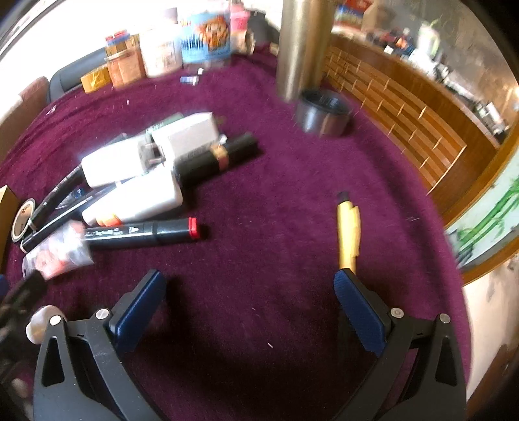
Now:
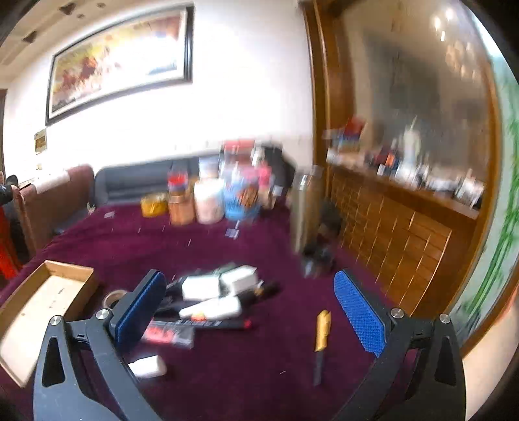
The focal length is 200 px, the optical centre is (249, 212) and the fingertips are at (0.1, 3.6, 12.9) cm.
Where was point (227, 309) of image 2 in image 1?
[156, 198]
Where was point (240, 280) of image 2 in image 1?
[184, 133]
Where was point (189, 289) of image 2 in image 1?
[94, 165]
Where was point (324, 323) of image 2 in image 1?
[350, 226]
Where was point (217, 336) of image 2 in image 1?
[144, 254]
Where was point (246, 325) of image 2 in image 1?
[193, 228]
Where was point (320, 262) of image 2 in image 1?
[331, 112]
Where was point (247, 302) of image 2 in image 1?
[197, 177]
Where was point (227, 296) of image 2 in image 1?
[159, 169]
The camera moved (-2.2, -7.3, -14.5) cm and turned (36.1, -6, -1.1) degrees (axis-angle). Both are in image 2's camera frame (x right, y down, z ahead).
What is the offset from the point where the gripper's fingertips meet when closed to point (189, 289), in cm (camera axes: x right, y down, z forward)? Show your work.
In image 1: (94, 165)
Lens distortion: too large to triangulate
Depth ≈ 27.7 cm
Right of the camera ≈ -9.0 cm
Down from the camera ≈ 11.6 cm
Offset = (right, down, depth) - fingertips = (-9.0, 11.6, 27.7) - (0.1, 3.6, 12.9) = (-9.1, 8.0, 14.8) cm
Would the fingertips close on that exact spot? no
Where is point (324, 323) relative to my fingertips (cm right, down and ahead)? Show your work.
In image 1: (350, 226)
Lens distortion: too large to triangulate
Depth ≈ 23.7 cm
Right of the camera ≈ 10.7 cm
Down from the camera ≈ 15.6 cm
Offset = (right, down, depth) - fingertips = (10.7, 15.6, 23.7) - (0.1, 3.6, 12.9) = (10.6, 12.0, 10.8) cm
Would the fingertips close on that exact spot? no
